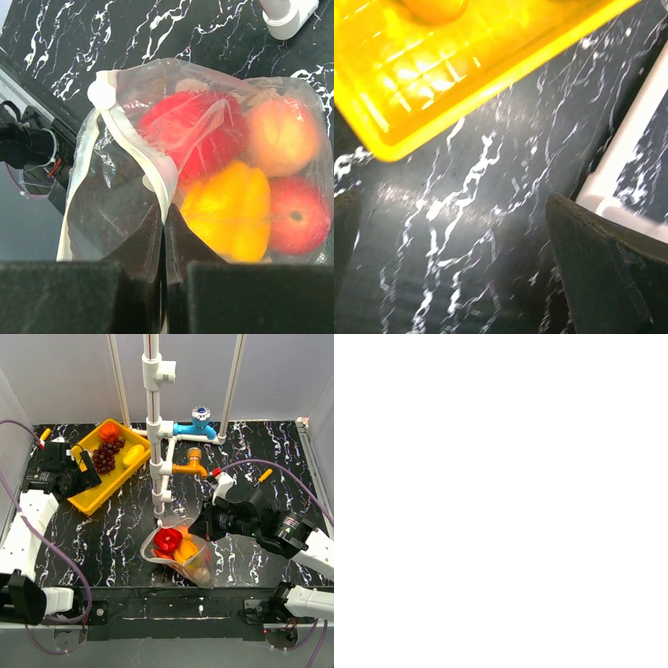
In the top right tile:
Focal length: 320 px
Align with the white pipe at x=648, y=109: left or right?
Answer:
Should be right.
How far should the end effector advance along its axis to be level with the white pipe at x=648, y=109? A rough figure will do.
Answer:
Still 0.19 m.
